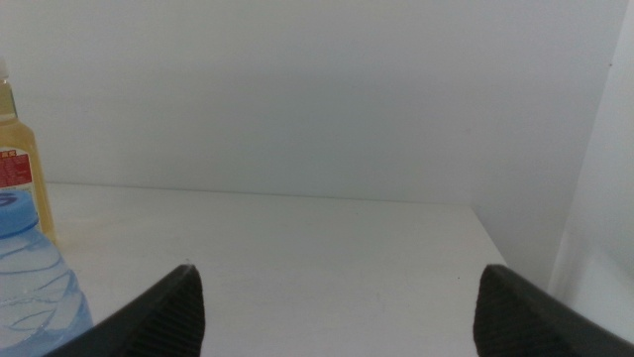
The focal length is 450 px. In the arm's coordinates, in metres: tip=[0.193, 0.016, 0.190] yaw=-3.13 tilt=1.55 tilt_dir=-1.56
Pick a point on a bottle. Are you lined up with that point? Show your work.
Bottle: at (45, 311)
Spot straight below the gripper: below the image
Error right in the image ≈ -0.142 m
Error up in the image ≈ 0.092 m
Image right, in the arm's axes = (cos(yaw), sin(yaw)) = (cos(-3.13), sin(-3.13)) = (-1.000, -0.012)
Image up, in the arm's axes = (-sin(yaw), cos(yaw)) = (0.012, -1.000)
Move = error right × image right + error up × image up = -0.142 × (-1.000, -0.012) + 0.092 × (0.012, -1.000) = (0.143, -0.090) m
New position = tip + move = (0.193, 0.016) + (0.143, -0.090) = (0.336, -0.074) m
Length of the move = √(0.143² + (-0.090)²) = 0.169 m
Lined up (within 0.02 m)? 0.169 ≥ 0.02, so no
